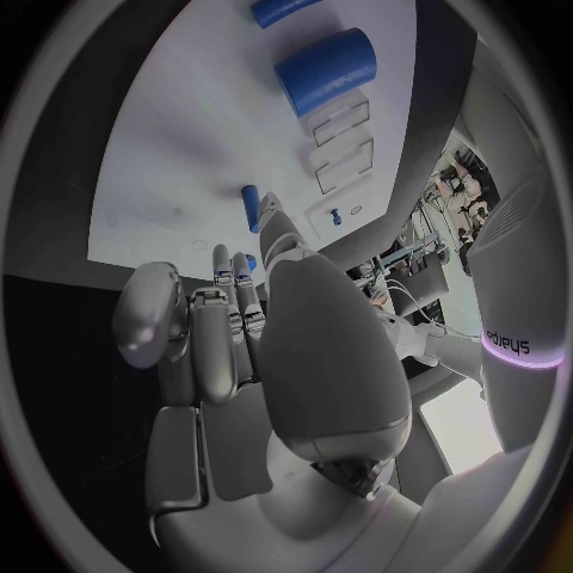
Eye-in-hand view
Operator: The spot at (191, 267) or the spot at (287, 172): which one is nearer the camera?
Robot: the spot at (287, 172)
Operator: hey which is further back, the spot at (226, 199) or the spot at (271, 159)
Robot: the spot at (226, 199)
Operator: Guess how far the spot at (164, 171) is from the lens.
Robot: 10.1 cm
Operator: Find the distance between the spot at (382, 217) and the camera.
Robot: 33.9 cm
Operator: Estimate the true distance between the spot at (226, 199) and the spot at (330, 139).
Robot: 11.7 cm
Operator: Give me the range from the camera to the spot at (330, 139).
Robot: 11.9 cm
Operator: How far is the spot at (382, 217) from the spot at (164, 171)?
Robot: 42.7 cm
